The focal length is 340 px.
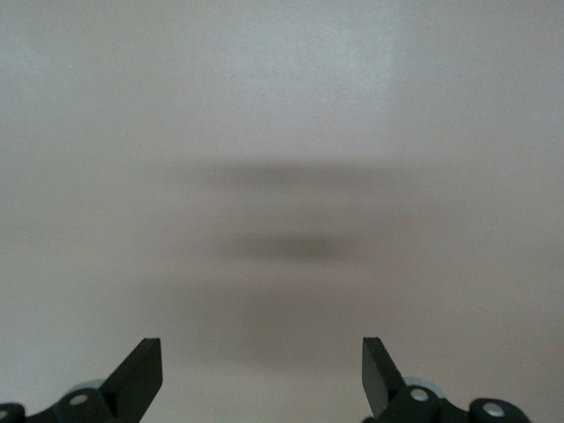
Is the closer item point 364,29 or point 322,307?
point 364,29

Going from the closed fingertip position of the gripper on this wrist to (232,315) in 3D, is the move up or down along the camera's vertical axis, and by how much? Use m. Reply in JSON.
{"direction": "down", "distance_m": 0.082}

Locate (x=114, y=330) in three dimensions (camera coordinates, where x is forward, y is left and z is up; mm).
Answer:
(515, 259, -174)

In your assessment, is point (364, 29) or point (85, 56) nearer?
point (364, 29)

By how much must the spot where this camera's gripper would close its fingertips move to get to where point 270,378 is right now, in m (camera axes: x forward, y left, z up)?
(0.356, 0.011, -0.187)

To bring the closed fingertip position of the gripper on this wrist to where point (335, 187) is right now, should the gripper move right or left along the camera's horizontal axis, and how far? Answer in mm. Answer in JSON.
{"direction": "right", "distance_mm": 74}

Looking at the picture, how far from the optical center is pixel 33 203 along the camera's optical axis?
0.464 metres

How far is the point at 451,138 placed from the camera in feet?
1.319

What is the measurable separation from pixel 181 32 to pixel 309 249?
305 mm

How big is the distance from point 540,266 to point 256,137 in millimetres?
402

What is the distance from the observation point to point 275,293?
0.477 meters

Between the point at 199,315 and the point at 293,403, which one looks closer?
the point at 199,315

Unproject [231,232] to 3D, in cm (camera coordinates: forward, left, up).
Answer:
(45.5, 7.1, -2.2)

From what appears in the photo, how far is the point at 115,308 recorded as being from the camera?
50.4 cm

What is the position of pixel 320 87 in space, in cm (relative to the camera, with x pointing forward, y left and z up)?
(39.6, -4.1, 14.9)

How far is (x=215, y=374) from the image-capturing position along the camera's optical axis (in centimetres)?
52.5

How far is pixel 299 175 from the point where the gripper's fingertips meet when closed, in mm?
287

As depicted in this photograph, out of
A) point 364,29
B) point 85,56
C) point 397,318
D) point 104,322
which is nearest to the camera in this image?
point 364,29

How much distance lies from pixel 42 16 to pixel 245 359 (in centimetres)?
51.5

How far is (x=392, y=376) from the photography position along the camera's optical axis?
0.116 m

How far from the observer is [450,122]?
39.7cm

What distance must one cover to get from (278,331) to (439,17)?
0.442m

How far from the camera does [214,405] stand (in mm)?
544

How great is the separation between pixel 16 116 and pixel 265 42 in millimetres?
331

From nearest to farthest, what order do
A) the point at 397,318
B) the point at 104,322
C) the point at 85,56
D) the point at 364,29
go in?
the point at 364,29 < the point at 85,56 < the point at 397,318 < the point at 104,322

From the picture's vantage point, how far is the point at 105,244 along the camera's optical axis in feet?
1.556

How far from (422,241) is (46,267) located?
529mm
